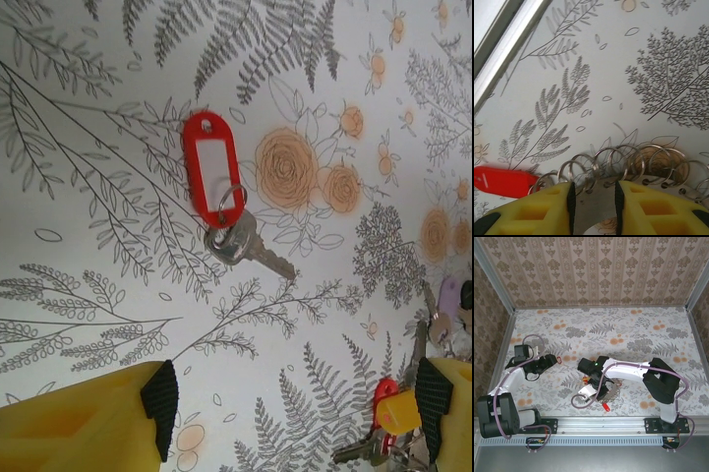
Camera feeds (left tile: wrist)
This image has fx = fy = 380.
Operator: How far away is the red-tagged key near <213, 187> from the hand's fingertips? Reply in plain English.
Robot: Right now, the red-tagged key near <213, 187> is 9.4 centimetres from the gripper tips.
